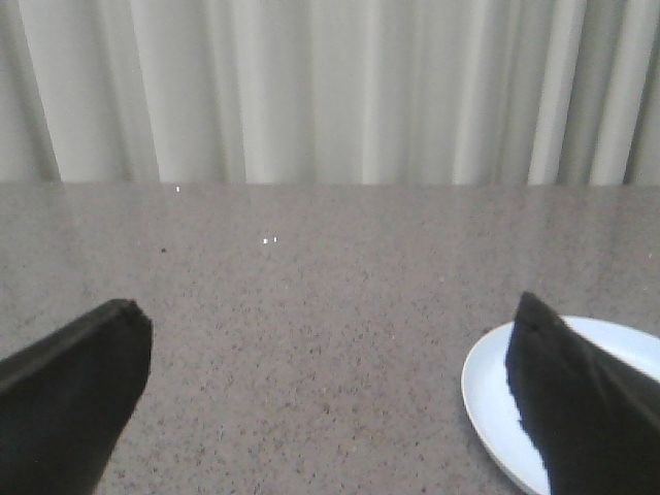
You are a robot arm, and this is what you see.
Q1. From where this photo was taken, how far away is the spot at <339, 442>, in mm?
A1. 337 millimeters

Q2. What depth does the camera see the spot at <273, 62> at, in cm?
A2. 68.7 centimeters

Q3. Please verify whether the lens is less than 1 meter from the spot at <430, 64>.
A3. yep

